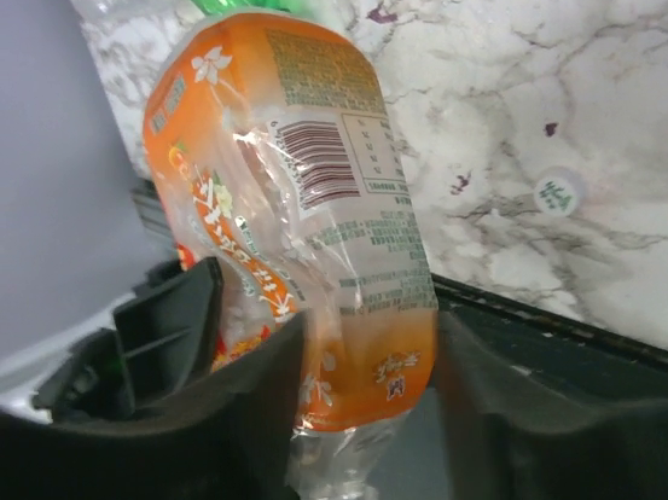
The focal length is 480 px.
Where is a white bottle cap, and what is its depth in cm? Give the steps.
Position in the image: (559, 191)
Edges: (548, 214), (571, 169)
Apparent size = sqrt((571 - 548)**2 + (214 - 169)**2) = 51 px
Physical size ~ 3.5 cm
Depth = focal length * physical size / apparent size = 480 * 3.5 / 51 = 32.9 cm
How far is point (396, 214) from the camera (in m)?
0.152
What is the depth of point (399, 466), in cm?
63.3
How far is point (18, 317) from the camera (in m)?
0.695
